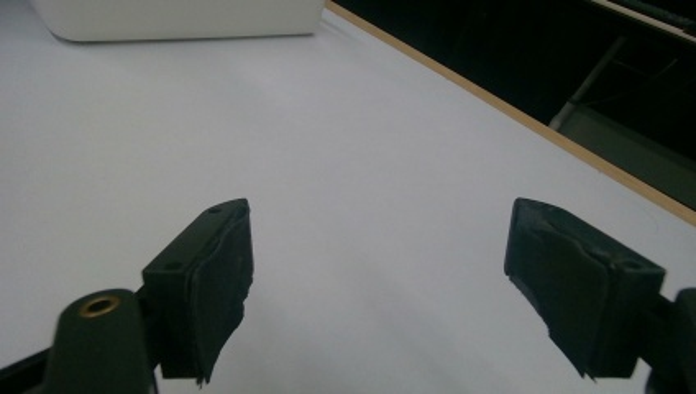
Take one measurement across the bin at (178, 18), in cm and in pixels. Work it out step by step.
Real size: about 25.3 cm
Edge pixels: (43, 21), (319, 21)
Size in pixels = 319 - 43 = 276 px
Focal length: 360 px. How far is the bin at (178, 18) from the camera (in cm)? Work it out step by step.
Distance from the camera = focal length * real size / size in pixels = 360 * 25.3 / 276 = 33.0 cm
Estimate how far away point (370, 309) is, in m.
0.178
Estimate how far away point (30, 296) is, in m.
0.141
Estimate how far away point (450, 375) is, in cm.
16.4
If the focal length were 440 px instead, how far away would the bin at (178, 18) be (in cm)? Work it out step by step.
Distance from the camera = focal length * real size / size in pixels = 440 * 25.3 / 276 = 40.3 cm
